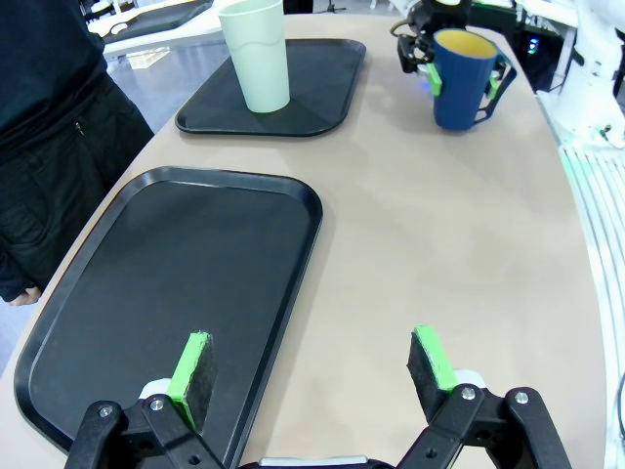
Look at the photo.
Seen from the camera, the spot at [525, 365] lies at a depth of 248 mm.
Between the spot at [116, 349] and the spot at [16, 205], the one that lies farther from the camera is the spot at [16, 205].
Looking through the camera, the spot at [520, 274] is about 303 mm away.
